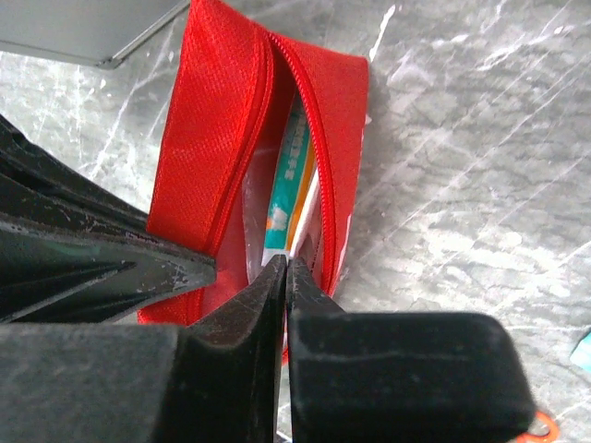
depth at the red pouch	4.4 inches
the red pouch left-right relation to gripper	left
